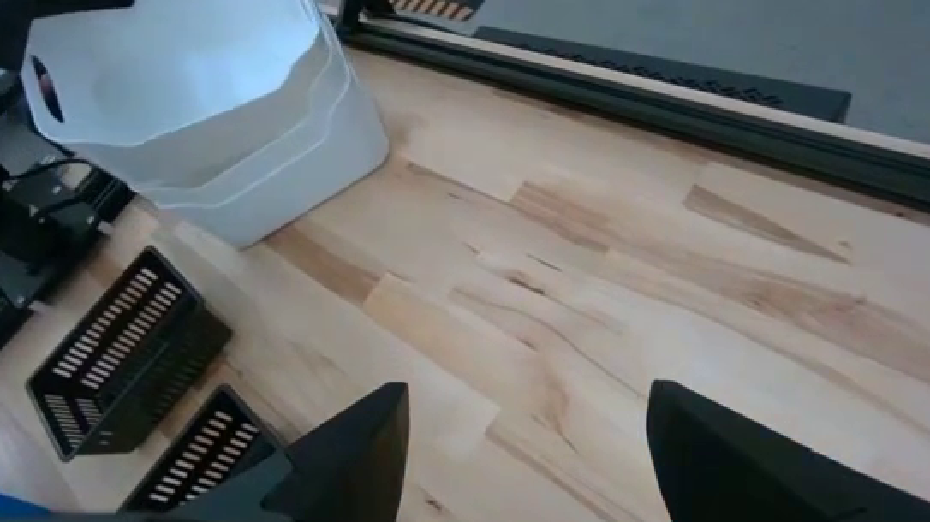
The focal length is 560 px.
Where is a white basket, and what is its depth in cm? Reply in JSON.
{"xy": [201, 88], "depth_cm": 46.1}
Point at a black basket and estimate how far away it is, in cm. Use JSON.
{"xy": [226, 442], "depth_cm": 39.2}
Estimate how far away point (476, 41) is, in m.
0.51
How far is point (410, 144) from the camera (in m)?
0.50
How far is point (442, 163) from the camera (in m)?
0.47
